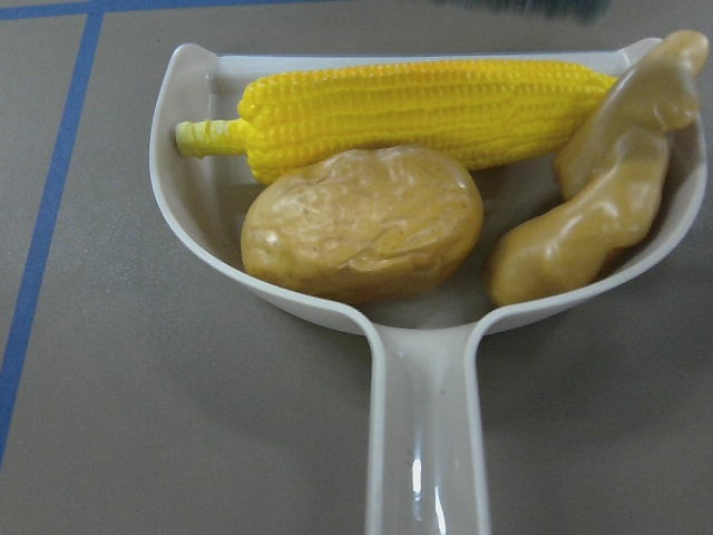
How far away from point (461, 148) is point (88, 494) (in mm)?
207

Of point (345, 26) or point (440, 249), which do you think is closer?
point (440, 249)

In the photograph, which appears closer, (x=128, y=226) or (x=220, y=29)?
(x=128, y=226)

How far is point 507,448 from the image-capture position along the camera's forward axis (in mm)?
206

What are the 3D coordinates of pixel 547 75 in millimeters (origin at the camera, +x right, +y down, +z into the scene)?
(79, -81, 215)

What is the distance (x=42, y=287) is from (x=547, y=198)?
0.240 m

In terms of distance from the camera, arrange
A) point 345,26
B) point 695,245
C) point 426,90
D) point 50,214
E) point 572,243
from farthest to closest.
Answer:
point 345,26
point 50,214
point 695,245
point 426,90
point 572,243

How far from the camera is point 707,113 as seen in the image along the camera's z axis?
10.13 inches

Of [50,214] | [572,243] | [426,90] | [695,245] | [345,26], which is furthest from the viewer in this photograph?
[345,26]

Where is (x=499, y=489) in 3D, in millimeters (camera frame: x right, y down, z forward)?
(55, 85, 201)

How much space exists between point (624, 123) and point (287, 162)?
0.130 m

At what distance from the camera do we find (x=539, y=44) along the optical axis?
278mm

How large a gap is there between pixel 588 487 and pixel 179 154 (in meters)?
0.218

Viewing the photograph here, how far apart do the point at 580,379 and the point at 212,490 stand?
0.513 ft

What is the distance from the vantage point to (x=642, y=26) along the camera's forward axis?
0.279m

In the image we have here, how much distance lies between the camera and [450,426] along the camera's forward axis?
0.496 ft

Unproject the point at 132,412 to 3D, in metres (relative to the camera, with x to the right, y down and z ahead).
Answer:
(-0.095, 0.060, 0.219)

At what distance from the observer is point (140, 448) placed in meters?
0.214

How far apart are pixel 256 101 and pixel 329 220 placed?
0.195 feet

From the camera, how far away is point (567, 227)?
0.618ft

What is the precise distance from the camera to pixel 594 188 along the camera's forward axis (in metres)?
0.190

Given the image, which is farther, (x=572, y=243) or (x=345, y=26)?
(x=345, y=26)

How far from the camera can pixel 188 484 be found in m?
0.208
